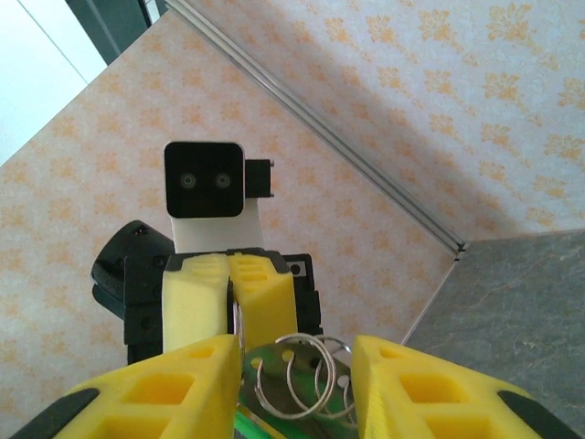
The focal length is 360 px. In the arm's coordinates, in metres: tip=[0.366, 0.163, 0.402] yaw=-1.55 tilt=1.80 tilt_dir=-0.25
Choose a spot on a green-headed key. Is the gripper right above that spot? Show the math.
Green-headed key: at (275, 367)
Going straight down, the gripper lands at: (336, 383)
Error right in the picture ≈ -0.011 m
Error up in the picture ≈ 0.007 m
Picture right, in the arm's axes = (cos(yaw), sin(yaw)) = (cos(-1.55), sin(-1.55)) = (0.021, -1.000)
Picture up, in the arm's axes = (-sin(yaw), cos(yaw)) = (1.000, 0.021)
Move = error right × picture right + error up × picture up = -0.011 × (0.021, -1.000) + 0.007 × (1.000, 0.021) = (0.007, 0.011) m
Target = tip + move = (0.366, 0.163) + (0.007, 0.011) = (0.373, 0.174) m
Length of the move = √(0.007² + 0.011²) = 0.013 m
Lined up (within 0.02 m)? 0.013 < 0.02, so yes
